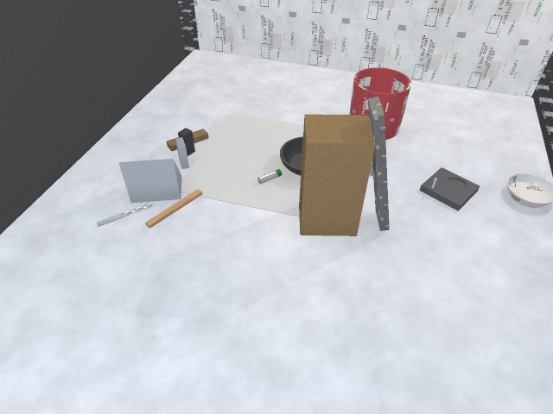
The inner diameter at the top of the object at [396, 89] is 11 cm.
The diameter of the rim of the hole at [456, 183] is 4 cm.
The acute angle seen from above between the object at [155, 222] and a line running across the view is 48°.
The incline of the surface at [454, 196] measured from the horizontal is 1°.
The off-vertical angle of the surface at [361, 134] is 90°.
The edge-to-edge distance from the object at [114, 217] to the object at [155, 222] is 3 cm.
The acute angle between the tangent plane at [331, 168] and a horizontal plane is 90°.
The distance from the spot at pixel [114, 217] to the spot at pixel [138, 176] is 9 cm.
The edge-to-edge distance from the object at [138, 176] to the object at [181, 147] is 2 cm.
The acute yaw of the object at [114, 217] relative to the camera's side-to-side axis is 32°.
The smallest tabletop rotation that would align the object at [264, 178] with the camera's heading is 56°.
